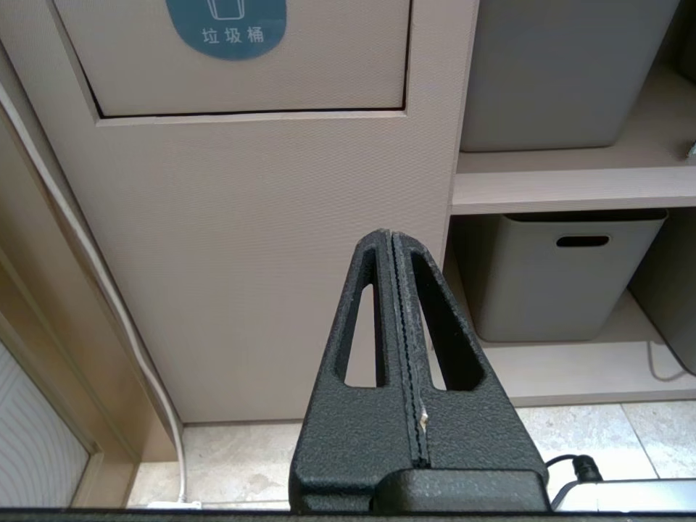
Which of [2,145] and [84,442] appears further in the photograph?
[84,442]

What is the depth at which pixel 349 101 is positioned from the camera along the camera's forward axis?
472 millimetres

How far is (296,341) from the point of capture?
703 mm

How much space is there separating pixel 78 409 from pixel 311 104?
21.11 inches

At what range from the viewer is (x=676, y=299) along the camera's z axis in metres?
0.879

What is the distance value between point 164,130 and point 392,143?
23.0cm

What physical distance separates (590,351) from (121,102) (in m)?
0.889

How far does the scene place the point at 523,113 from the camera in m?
0.613

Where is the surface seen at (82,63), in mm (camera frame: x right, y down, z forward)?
(-244, -182, 430)

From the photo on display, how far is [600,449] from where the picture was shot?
794 mm

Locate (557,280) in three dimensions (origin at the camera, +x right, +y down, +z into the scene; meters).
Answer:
(0.360, 0.034, 0.807)

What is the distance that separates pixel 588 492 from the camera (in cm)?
49.5

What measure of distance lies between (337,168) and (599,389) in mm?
670

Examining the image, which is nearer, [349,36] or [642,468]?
[349,36]

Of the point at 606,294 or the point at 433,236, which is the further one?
the point at 606,294

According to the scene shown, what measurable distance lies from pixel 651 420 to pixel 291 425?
2.119 ft

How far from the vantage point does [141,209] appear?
529mm

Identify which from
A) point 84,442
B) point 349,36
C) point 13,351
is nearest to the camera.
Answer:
point 349,36

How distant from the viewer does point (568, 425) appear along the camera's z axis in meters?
0.828

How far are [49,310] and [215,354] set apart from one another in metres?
0.234

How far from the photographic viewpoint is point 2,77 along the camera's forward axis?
412mm

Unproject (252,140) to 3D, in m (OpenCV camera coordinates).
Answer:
(-0.097, -0.123, 0.478)

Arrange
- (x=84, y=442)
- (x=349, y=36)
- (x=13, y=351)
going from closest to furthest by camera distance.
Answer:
(x=349, y=36) < (x=13, y=351) < (x=84, y=442)
